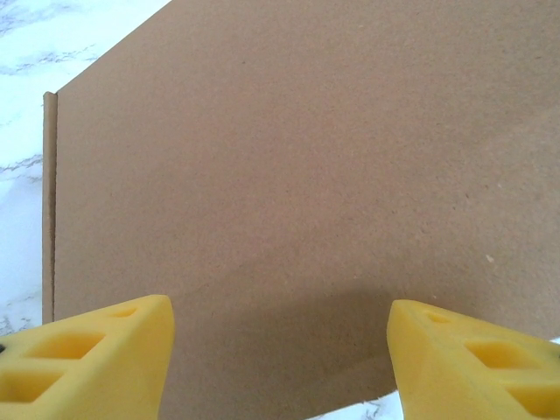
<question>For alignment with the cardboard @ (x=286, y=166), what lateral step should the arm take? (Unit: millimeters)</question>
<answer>right: 1 mm</answer>
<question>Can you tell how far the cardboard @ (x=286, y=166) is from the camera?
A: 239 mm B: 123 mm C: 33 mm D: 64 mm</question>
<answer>B</answer>
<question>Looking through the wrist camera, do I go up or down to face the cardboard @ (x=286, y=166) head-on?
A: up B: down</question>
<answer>A</answer>
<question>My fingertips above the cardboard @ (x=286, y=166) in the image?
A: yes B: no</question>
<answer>B</answer>
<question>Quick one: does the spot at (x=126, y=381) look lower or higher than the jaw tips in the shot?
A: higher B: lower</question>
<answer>B</answer>
